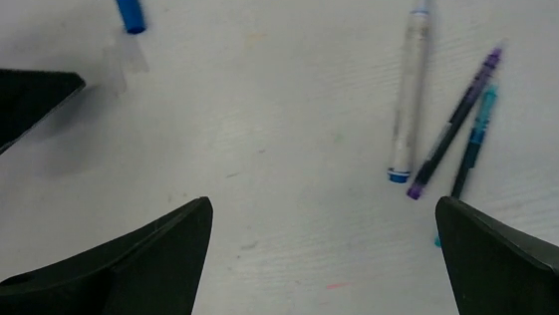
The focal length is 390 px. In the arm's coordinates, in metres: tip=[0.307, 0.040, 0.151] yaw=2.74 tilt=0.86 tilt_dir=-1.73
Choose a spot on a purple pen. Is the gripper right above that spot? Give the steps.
Purple pen: at (483, 74)
Where the gripper would land: (377, 158)
Error right in the picture ≈ 0.071 m
Error up in the picture ≈ 0.058 m
Picture right, in the arm's axes = (cos(yaw), sin(yaw)) = (cos(2.74), sin(2.74)) = (-0.920, 0.391)
Picture up, in the arm's axes = (-sin(yaw), cos(yaw)) = (-0.391, -0.920)
Move = error right * picture right + error up * picture up = 0.071 * (-0.920, 0.391) + 0.058 * (-0.391, -0.920) = (-0.088, -0.026) m
Target = tip + move = (0.307, 0.040) + (-0.088, -0.026) = (0.219, 0.014) m
Distance to move = sqrt((-0.088)^2 + (-0.026)^2) = 0.092 m
Lined up (within 0.02 m)? 0.092 >= 0.02, so no
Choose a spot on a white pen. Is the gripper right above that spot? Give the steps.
White pen: at (417, 34)
Where the gripper would land: (377, 158)
Error right in the picture ≈ 0.027 m
Error up in the picture ≈ 0.085 m
Picture right, in the arm's axes = (cos(yaw), sin(yaw)) = (cos(2.74), sin(2.74)) = (-0.920, 0.391)
Picture up, in the arm's axes = (-sin(yaw), cos(yaw)) = (-0.391, -0.920)
Move = error right * picture right + error up * picture up = 0.027 * (-0.920, 0.391) + 0.085 * (-0.391, -0.920) = (-0.058, -0.068) m
Target = tip + move = (0.307, 0.040) + (-0.058, -0.068) = (0.249, -0.028) m
Distance to move = sqrt((-0.058)^2 + (-0.068)^2) = 0.089 m
Lined up (within 0.02 m)? 0.089 >= 0.02, so no
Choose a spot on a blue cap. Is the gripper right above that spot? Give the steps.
Blue cap: at (130, 6)
Where the gripper would land: (377, 158)
Error right in the picture ≈ -0.204 m
Error up in the picture ≈ 0.121 m
Picture right, in the arm's axes = (cos(yaw), sin(yaw)) = (cos(2.74), sin(2.74)) = (-0.920, 0.391)
Picture up, in the arm's axes = (-sin(yaw), cos(yaw)) = (-0.391, -0.920)
Move = error right * picture right + error up * picture up = -0.204 * (-0.920, 0.391) + 0.121 * (-0.391, -0.920) = (0.140, -0.191) m
Target = tip + move = (0.307, 0.040) + (0.140, -0.191) = (0.447, -0.151) m
Distance to move = sqrt(0.140^2 + (-0.191)^2) = 0.237 m
Lined up (within 0.02 m)? 0.237 >= 0.02, so no
